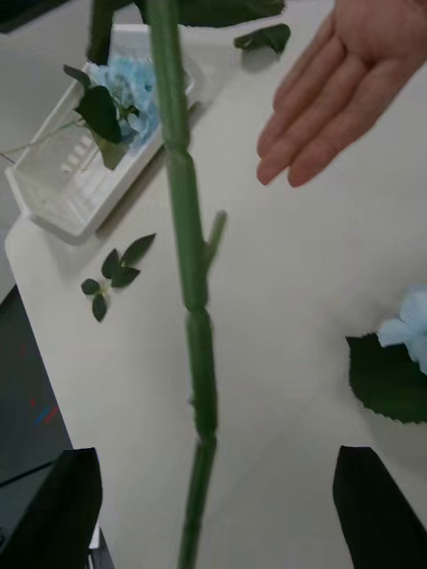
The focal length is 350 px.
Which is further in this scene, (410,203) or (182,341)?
(182,341)

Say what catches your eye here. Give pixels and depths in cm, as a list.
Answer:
- open palm (346, 98): 19.6 cm

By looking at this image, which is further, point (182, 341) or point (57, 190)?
point (57, 190)

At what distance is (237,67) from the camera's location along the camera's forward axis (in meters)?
0.58

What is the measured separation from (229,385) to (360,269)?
0.17 metres

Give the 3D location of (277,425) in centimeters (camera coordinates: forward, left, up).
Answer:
(31.5, -6.2, -12.7)

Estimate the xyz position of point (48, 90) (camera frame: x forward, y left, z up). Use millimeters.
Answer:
(1867, 866, 1057)

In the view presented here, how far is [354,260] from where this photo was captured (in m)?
0.33

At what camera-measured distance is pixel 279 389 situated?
0.33 m

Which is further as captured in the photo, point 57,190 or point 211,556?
point 57,190

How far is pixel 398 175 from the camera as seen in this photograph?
0.34 m

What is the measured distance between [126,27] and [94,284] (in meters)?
0.45

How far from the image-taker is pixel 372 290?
0.31 metres

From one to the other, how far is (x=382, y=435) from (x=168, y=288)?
0.30 meters

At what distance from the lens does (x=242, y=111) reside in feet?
1.73

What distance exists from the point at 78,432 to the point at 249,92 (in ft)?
1.82

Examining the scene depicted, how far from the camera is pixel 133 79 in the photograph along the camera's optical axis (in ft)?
1.93

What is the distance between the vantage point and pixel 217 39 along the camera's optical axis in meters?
0.66
